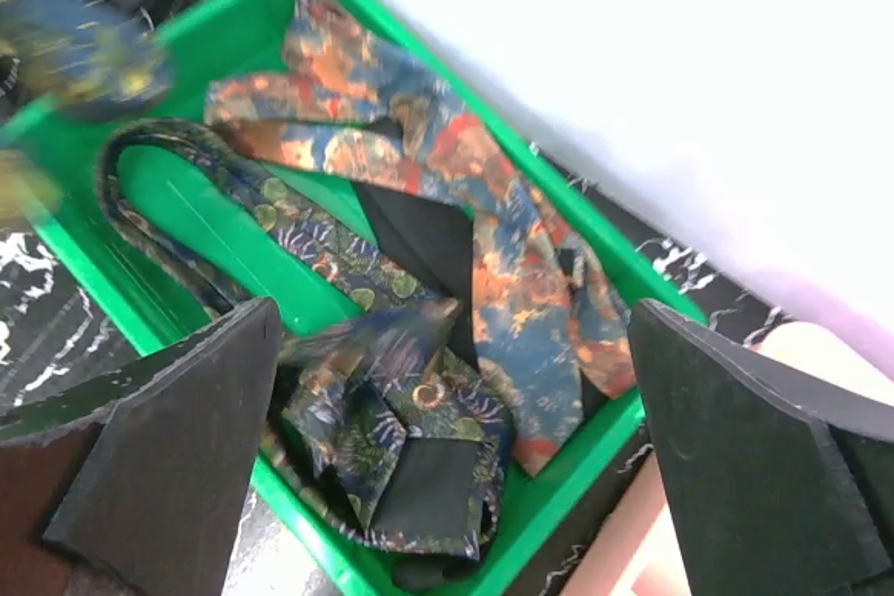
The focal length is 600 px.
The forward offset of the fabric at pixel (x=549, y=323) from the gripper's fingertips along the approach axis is 12 cm.
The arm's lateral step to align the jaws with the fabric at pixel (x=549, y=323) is 6 cm right.
